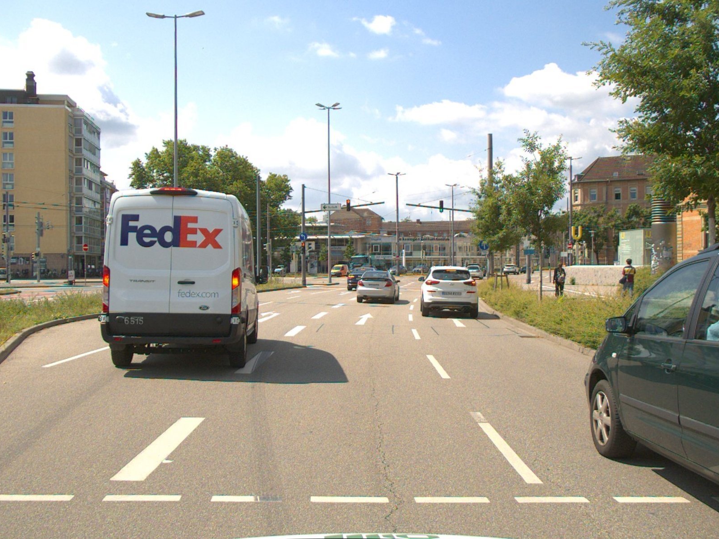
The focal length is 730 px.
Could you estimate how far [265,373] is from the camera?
10621 millimetres

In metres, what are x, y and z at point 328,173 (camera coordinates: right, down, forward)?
(-2.60, -7.74, 61.51)

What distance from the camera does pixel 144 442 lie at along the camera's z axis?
20.8ft

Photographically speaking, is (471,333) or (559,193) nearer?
(471,333)

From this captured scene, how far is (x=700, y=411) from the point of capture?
4618 millimetres

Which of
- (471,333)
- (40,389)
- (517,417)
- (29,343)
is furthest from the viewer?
(471,333)

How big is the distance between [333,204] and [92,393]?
45.6 metres

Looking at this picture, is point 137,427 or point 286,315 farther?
point 286,315

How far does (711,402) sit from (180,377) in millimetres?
7290

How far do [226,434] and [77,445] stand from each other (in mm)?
1333

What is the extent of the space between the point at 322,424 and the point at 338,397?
145 cm

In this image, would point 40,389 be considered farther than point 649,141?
No

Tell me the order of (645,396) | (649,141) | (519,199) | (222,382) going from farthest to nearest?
(519,199) > (649,141) > (222,382) > (645,396)

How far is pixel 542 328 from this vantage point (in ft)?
59.0

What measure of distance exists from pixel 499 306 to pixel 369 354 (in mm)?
14507

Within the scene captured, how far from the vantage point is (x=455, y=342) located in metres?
15.7

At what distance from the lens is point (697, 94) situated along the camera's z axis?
32.3 ft

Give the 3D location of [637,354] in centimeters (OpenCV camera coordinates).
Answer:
(210, 61, 554)

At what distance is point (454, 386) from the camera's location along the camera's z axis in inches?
384

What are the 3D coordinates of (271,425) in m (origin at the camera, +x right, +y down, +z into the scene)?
(-0.87, 1.47, 7.20)

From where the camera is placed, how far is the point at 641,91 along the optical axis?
1042 cm

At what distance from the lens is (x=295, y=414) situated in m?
7.63

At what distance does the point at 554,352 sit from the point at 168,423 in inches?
345
